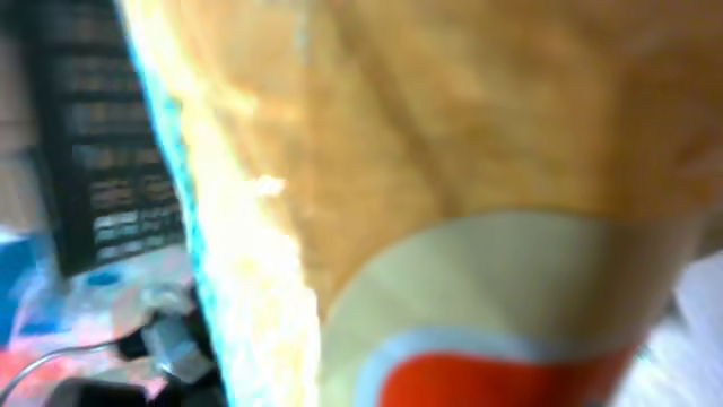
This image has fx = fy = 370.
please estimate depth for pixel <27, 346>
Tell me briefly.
It's about 82.6 cm away.

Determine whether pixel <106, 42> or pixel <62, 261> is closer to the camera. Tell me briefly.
Pixel <106, 42>, it seems.

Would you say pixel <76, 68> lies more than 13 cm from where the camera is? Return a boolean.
True

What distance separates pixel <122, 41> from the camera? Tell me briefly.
Roughly 29.6 cm.

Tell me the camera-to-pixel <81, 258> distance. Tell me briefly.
It's roughly 34.7 cm from the lens.

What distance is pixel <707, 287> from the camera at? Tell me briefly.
16.7 cm from the camera.

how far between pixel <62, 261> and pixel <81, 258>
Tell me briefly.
About 1.5 cm, straight-line.

